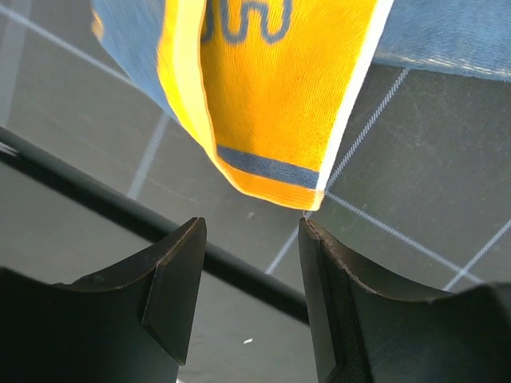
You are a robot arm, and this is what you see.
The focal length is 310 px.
Query: how much further does the gripper need to advance to be level with the towel seen at column 259, row 77
Give it in cm.
Result: roughly 7.2 centimeters
Query: what sideways move puts the gripper in line with the towel seen at column 259, row 77 in cm?
Result: right: 0.4 centimeters
